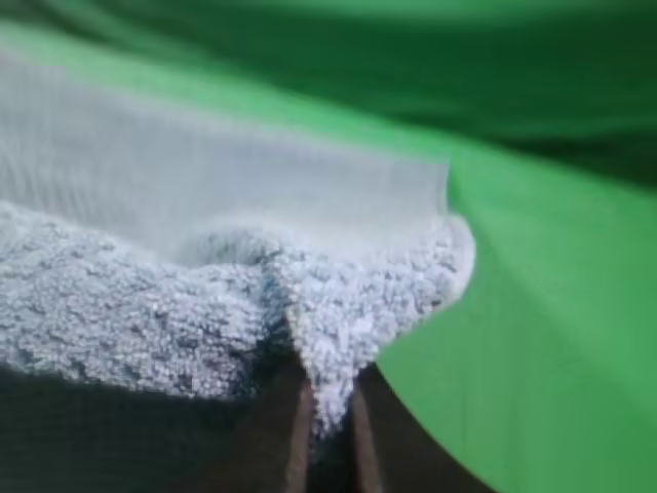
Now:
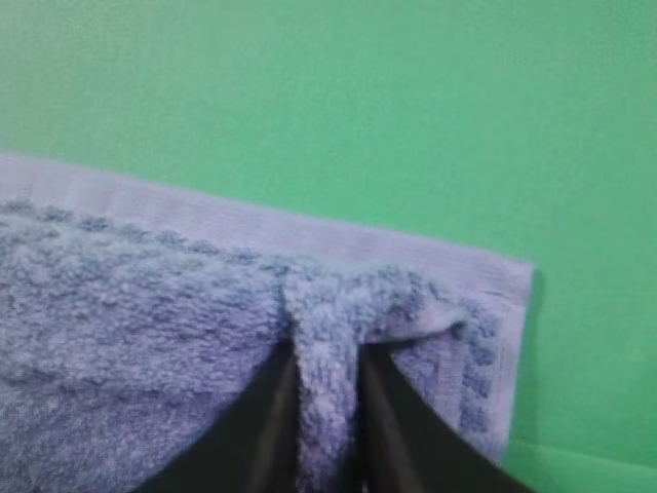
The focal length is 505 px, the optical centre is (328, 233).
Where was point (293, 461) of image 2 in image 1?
on the gripper
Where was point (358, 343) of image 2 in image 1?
moved
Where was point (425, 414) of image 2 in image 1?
on the gripper
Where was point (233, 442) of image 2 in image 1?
on the gripper
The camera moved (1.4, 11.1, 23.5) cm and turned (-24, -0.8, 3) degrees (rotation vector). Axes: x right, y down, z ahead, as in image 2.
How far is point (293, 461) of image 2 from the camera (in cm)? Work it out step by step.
Same point in image 1: it moves with the camera, so can't triangulate
Depth by eye ≈ 9.8 cm
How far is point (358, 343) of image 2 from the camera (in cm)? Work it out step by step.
Same point in image 1: it moved, so can't triangulate
Depth by eye ≈ 11.3 cm
